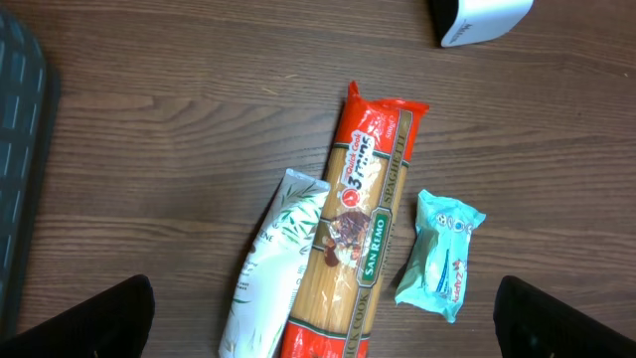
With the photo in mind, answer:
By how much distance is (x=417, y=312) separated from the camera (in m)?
0.358

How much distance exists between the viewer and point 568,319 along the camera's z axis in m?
0.068

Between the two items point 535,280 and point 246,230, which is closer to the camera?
point 246,230

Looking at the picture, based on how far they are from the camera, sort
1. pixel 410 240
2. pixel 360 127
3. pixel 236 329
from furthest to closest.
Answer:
1. pixel 410 240
2. pixel 360 127
3. pixel 236 329

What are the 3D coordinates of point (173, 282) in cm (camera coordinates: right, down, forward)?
(-14.6, 10.3, 32.1)

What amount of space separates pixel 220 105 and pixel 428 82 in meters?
0.237

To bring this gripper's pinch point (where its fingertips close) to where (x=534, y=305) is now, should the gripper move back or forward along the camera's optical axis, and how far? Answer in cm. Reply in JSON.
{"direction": "back", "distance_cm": 2.0}

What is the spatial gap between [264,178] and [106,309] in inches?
10.51

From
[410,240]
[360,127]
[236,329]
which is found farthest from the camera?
[410,240]

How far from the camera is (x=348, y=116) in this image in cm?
32.5

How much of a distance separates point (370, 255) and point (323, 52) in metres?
0.224

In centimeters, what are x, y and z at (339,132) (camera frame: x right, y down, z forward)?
(2.0, -4.9, 33.1)

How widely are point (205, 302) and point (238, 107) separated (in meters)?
0.203

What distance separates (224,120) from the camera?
33.7cm

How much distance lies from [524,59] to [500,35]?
0.049 metres

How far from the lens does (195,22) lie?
0.338 metres

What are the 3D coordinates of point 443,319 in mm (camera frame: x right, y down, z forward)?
(140, 157, 362)

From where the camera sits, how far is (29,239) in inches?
11.79

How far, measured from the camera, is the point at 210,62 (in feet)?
1.108

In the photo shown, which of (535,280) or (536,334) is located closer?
(536,334)

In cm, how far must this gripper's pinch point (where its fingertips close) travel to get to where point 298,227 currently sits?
19.6

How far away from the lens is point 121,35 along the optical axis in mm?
326

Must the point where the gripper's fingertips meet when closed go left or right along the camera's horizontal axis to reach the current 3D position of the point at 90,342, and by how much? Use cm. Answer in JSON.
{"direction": "left", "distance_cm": 4.9}

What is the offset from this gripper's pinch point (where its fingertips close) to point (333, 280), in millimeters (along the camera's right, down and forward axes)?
(15, 64, 217)

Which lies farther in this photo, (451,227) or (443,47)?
(443,47)

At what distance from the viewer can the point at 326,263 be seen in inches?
12.38

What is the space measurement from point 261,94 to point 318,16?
111 millimetres
